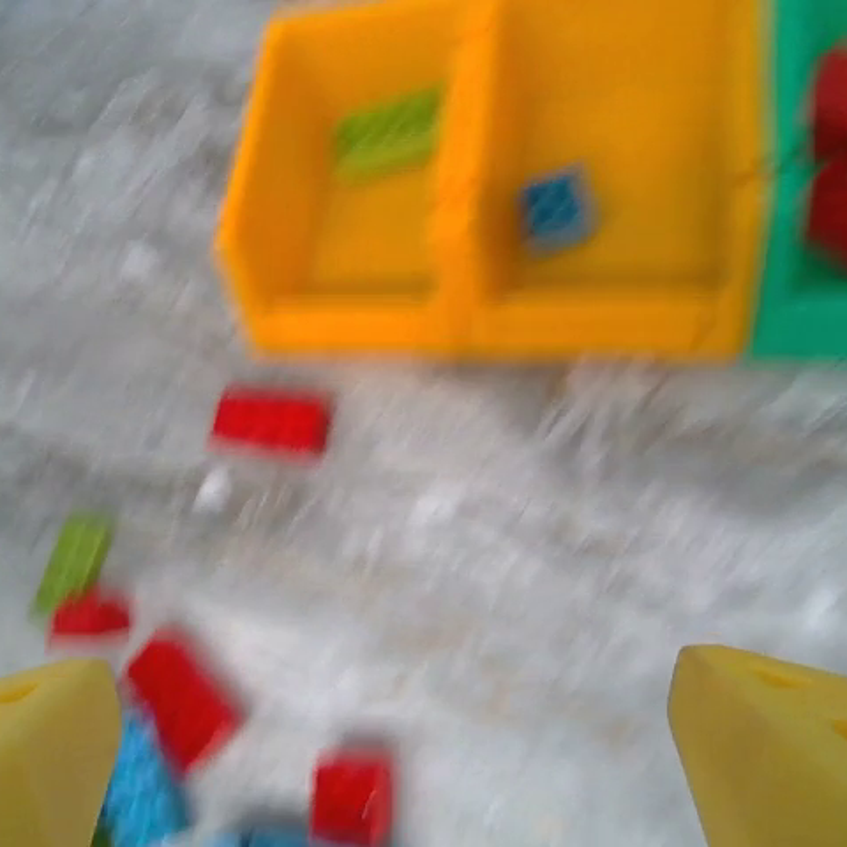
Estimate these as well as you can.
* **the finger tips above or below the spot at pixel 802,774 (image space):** above
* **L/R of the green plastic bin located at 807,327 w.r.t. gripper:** right
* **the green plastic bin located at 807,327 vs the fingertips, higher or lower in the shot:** higher
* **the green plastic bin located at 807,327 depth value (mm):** 271
